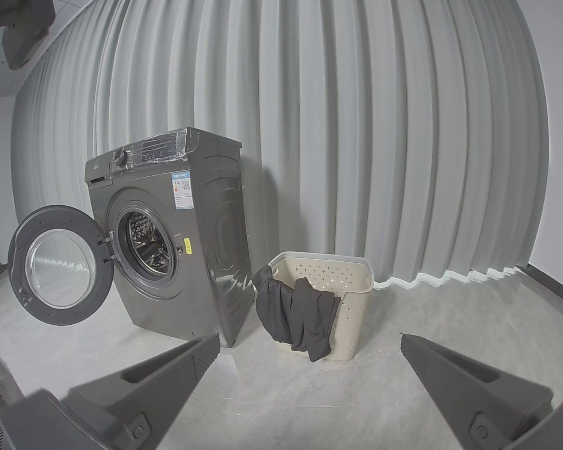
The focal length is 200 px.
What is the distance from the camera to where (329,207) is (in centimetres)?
104.8

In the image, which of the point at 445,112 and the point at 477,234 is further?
the point at 477,234

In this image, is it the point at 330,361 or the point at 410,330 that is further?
the point at 410,330

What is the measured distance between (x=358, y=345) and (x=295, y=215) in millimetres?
746

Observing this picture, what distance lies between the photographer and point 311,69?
34.14 inches

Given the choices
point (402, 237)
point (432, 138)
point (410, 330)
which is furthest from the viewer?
point (402, 237)

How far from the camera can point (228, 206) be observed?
78.2cm

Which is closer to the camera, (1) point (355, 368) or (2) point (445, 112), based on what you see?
(1) point (355, 368)

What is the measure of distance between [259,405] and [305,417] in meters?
0.155

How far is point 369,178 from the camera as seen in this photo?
0.993 metres

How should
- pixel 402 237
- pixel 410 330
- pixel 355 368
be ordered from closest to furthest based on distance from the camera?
pixel 355 368 → pixel 410 330 → pixel 402 237

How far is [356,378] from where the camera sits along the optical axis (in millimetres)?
546

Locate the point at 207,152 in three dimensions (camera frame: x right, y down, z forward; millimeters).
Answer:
(-250, -240, 620)

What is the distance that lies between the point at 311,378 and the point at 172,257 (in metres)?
0.661

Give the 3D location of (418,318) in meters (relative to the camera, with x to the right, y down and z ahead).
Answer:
(0.685, 0.472, 0.766)

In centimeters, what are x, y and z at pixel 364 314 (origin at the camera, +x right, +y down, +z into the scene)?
(26.4, 29.2, 55.6)

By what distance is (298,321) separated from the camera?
0.566 metres

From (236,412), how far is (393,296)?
98.1cm

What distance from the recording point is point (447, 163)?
0.859m

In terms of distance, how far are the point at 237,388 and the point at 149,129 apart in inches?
57.31

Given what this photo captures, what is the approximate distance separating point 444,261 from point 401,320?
0.570m

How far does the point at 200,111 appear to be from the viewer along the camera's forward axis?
1.015 metres

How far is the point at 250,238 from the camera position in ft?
3.746
